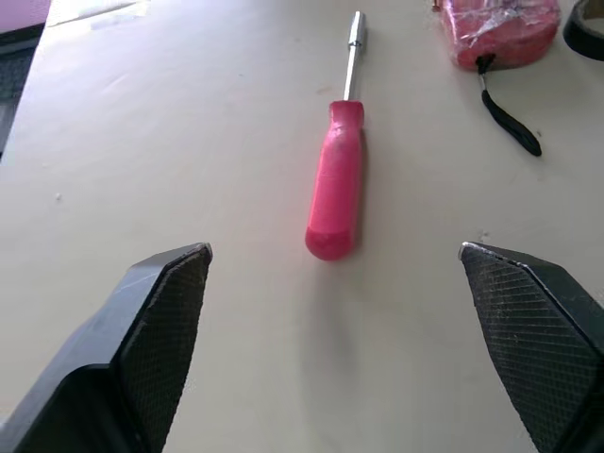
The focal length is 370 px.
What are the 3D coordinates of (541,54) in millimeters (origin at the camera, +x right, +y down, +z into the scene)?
(133, -94, 200)

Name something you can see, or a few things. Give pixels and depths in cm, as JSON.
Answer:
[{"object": "red-handled screwdriver", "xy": [335, 184], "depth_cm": 16.0}]

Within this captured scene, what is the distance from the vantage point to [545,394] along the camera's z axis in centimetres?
6.6

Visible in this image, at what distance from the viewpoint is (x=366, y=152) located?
0.19 m

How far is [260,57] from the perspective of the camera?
0.804 feet

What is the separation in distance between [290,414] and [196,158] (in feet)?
0.47

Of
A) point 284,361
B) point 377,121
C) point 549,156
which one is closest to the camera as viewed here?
point 284,361

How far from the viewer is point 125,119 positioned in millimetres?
240

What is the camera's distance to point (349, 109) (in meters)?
0.19

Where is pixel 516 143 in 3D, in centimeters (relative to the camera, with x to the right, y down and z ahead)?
(10.5, -4.0, 17.7)

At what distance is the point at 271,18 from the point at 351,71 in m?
0.10

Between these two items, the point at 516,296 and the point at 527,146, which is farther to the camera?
the point at 527,146

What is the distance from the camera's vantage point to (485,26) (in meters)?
0.20

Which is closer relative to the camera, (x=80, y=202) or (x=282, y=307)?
(x=282, y=307)

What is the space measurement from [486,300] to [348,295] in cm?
7.1

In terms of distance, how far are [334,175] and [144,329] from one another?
0.382ft

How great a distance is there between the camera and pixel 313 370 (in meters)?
0.14

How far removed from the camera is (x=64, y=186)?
220mm
